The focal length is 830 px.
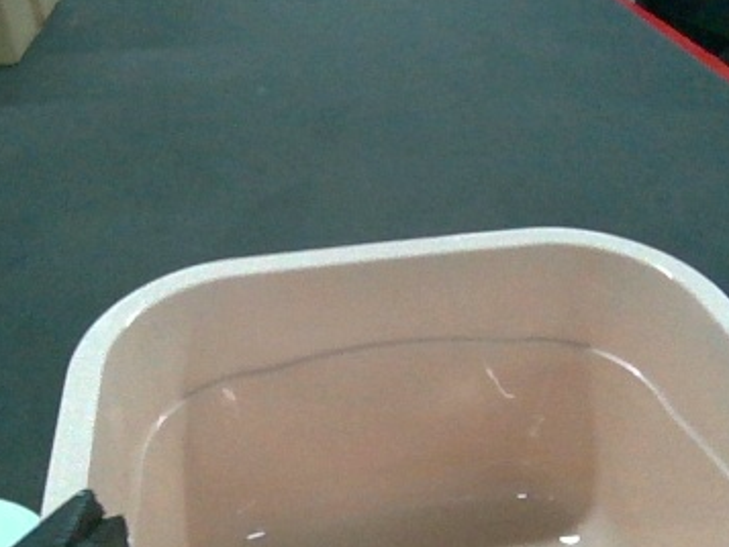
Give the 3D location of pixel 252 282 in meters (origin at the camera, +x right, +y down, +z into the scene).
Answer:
(-0.044, 0.004, 0.322)

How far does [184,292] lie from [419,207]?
15.25 inches

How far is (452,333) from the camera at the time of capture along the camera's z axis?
34.8 centimetres

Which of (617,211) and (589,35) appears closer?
(617,211)

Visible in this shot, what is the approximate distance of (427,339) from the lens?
1.140 ft

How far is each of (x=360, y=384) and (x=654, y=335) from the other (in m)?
0.122

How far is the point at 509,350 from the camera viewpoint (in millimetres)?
355

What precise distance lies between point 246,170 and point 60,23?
0.484 metres

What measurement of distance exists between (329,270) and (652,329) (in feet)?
0.428

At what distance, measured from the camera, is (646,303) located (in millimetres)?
329

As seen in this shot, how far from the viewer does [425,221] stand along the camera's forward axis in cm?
65.6

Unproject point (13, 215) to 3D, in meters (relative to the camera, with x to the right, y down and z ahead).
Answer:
(-0.279, -0.045, 0.660)

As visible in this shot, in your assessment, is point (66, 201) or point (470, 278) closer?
point (470, 278)

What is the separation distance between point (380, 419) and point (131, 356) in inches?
4.64

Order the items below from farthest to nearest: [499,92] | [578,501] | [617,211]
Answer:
1. [499,92]
2. [617,211]
3. [578,501]

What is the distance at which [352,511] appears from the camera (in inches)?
14.90

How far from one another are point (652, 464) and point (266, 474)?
16.5 cm

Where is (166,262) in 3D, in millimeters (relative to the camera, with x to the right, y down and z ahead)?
(-144, -7, 603)

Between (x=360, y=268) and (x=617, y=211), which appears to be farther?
(x=617, y=211)

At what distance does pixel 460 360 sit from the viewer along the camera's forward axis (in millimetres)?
354

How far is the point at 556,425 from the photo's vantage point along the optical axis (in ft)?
1.226

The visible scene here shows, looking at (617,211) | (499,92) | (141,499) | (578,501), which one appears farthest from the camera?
(499,92)

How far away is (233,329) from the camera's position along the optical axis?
0.328 metres
